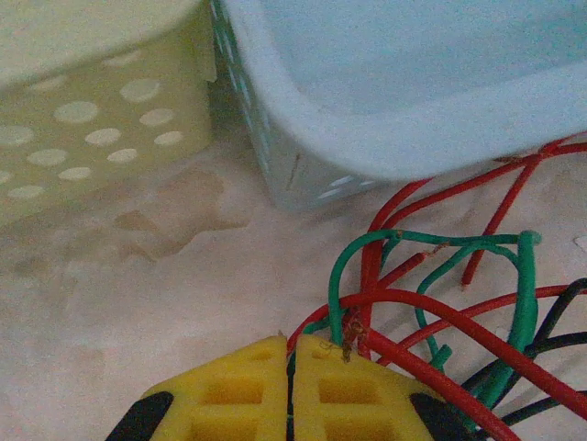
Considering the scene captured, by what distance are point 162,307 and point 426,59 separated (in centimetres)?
14.2

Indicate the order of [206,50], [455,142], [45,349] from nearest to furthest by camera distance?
[455,142], [206,50], [45,349]

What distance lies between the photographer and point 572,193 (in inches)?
5.76

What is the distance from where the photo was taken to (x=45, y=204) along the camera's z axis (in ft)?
0.395

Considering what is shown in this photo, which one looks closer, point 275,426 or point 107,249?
point 275,426

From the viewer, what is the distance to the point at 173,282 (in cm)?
12.5

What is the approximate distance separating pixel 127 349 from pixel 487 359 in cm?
12.7

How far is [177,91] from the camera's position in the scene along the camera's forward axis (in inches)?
3.49

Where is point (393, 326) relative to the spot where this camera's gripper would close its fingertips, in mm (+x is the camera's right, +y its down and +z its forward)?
(37, 3, 36)

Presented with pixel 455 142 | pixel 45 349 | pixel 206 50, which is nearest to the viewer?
pixel 455 142

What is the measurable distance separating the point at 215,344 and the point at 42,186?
0.073 metres

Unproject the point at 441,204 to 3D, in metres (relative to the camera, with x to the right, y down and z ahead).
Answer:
(0.060, -0.007, 0.140)

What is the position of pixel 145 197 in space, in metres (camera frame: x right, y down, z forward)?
(-0.051, -0.009, 0.130)

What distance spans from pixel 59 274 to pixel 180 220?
0.044 m

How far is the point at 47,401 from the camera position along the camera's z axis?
11.4cm

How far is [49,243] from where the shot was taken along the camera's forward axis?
12.4 centimetres

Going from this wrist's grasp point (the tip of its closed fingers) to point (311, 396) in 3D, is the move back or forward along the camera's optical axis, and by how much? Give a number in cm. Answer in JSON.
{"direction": "back", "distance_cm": 3.1}

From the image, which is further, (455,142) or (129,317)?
(129,317)

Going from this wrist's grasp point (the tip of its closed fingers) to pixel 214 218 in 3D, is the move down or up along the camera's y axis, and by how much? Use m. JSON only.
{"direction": "up", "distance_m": 0.036}

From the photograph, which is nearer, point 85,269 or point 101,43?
point 101,43

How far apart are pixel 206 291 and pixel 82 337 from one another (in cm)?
4.3

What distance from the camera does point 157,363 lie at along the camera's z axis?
4.71 inches

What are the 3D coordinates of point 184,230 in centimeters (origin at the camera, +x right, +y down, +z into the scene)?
(-3.7, 0.2, 12.9)

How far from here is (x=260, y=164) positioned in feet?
0.428

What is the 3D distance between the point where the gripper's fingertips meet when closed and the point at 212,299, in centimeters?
4.2

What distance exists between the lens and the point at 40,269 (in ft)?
0.399

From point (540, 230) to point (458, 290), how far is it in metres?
0.044
